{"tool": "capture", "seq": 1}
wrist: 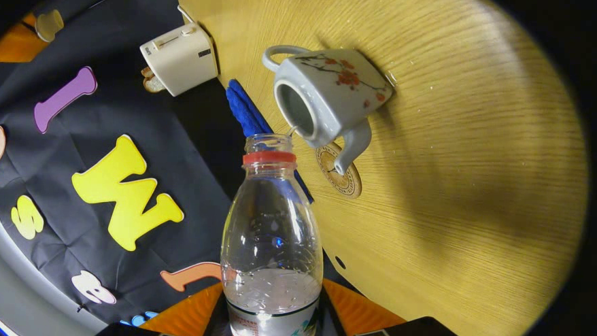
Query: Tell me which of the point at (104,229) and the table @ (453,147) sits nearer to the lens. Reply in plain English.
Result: The table @ (453,147) is closer to the camera.
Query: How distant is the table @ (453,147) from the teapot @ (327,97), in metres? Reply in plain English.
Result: The distance is about 0.09 meters.
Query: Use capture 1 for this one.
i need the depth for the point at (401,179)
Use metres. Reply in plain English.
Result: The point at (401,179) sits about 0.18 meters away.
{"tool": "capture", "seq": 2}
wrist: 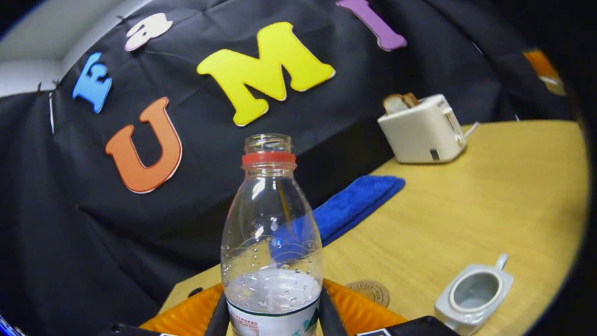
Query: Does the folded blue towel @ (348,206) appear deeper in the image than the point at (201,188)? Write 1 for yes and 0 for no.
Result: 0
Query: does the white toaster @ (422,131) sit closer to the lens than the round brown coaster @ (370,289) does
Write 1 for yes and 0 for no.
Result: 0
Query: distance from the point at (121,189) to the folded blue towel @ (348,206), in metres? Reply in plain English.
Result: About 0.67 meters, straight-line.
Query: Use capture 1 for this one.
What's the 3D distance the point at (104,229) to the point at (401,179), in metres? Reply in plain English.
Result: Close to 0.82 meters.
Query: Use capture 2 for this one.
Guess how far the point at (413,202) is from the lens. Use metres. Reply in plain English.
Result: Depth: 0.38 meters.
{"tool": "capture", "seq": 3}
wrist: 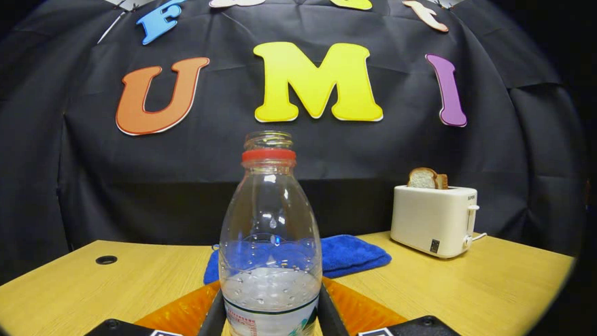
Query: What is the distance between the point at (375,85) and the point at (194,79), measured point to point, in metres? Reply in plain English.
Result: About 0.50 meters.
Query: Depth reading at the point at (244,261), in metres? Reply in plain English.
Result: About 0.09 meters from the camera.
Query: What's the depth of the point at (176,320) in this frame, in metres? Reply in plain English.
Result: Approximately 0.07 meters.
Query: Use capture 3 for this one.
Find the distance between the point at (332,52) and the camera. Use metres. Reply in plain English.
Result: Around 0.55 meters.
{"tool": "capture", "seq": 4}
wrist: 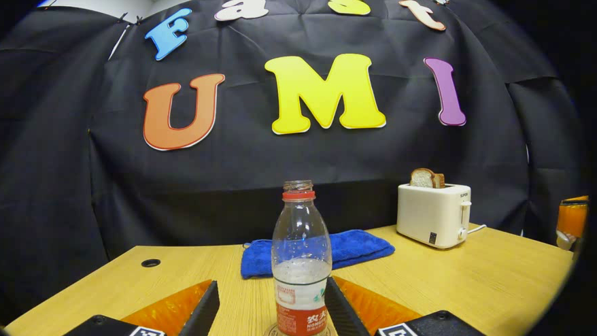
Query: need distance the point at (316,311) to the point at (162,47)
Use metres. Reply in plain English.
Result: My estimate is 1.02 meters.
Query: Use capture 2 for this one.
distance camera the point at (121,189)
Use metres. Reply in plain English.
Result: Roughly 0.52 meters.
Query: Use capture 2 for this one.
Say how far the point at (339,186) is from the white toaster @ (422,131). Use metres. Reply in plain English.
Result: The distance is about 0.28 meters.
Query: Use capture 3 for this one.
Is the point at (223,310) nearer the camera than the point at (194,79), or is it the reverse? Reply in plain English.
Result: The point at (223,310) is nearer.
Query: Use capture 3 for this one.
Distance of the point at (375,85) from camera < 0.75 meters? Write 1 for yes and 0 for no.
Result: 1
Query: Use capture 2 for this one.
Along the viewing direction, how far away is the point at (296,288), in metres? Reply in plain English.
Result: That's 0.09 meters.
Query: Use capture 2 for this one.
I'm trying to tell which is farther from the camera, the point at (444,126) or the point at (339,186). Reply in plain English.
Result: The point at (339,186) is more distant.
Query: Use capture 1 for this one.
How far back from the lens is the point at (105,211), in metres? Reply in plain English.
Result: I'd estimate 0.48 meters.
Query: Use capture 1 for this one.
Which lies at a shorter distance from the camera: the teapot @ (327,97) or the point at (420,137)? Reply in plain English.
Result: The teapot @ (327,97), it seems.
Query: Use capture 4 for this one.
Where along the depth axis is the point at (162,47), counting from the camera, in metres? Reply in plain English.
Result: That's 0.63 meters.
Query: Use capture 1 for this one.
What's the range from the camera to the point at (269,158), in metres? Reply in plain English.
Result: Maybe 0.10 meters.
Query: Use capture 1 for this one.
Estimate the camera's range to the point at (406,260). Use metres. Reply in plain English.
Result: Its depth is about 0.24 meters.
